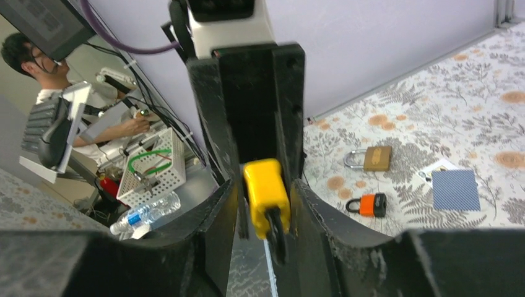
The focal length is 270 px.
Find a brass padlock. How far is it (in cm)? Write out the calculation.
Location: (377, 154)
Opposite edges: (344, 158), (390, 158)
Size in pixels = 390 − 344 = 46 px
Actual size ≈ 10.4 cm
Depth = focal length × actual size / size in pixels = 270 × 10.4 / 46 = 61.0 cm
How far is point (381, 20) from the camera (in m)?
0.763
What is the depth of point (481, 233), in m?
0.034
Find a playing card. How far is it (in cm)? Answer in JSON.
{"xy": [442, 165], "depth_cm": 50.2}
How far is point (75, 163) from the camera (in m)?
2.499
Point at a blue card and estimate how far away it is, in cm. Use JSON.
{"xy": [456, 197], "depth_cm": 44.6}
